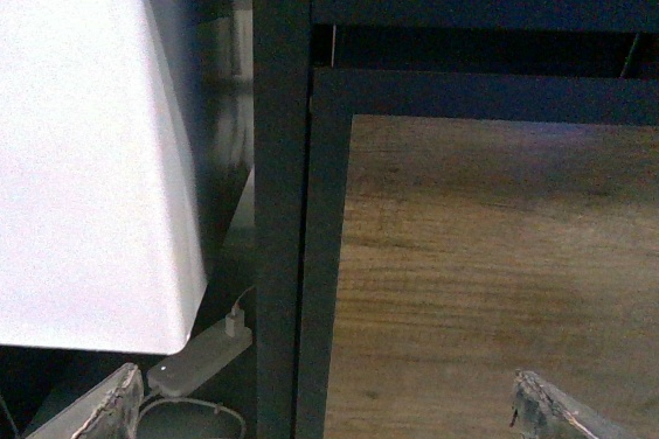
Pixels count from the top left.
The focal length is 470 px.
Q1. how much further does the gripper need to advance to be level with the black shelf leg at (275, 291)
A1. Roughly 263 millimetres ahead of the tips.

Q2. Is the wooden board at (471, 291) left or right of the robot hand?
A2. Looks like right.

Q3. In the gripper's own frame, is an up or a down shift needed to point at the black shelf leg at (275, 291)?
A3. Shift down.

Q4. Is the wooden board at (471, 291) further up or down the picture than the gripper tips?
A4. In the picture, the wooden board at (471, 291) appears further up.

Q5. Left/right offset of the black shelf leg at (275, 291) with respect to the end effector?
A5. Close to 16 millimetres left.

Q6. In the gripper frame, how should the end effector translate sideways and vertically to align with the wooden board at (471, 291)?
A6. It's 148 millimetres right and 129 millimetres down.

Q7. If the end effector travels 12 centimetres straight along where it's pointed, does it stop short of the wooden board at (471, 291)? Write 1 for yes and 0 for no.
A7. 1

